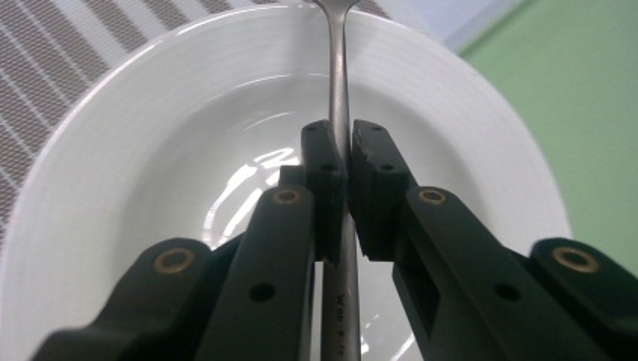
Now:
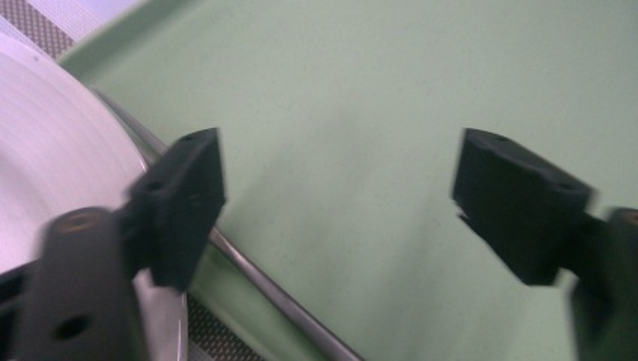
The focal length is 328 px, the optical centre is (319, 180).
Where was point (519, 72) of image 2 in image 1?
out of view
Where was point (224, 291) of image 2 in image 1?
hidden
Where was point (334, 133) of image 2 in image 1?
[600, 145]
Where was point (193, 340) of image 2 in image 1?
hidden
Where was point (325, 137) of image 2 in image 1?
[593, 147]
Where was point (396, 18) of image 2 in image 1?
out of view
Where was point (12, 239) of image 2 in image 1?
hidden
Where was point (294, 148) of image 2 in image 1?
[571, 152]
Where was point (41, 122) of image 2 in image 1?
[467, 113]
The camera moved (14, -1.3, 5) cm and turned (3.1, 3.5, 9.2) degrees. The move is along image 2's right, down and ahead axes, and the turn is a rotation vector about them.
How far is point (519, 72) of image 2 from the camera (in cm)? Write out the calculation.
In image 1: out of view, so can't triangulate
Depth ≈ 17.5 cm
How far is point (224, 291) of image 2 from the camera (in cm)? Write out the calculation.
In image 1: hidden, so can't triangulate
Depth ≈ 12.5 cm
